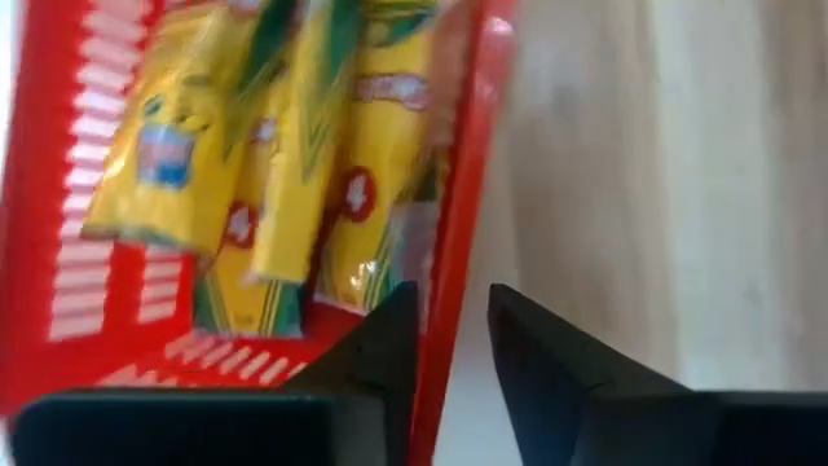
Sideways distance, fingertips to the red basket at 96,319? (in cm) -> 11 centimeters left, more or less.
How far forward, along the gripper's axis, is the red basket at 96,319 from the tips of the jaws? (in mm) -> Roughly 16 millimeters.
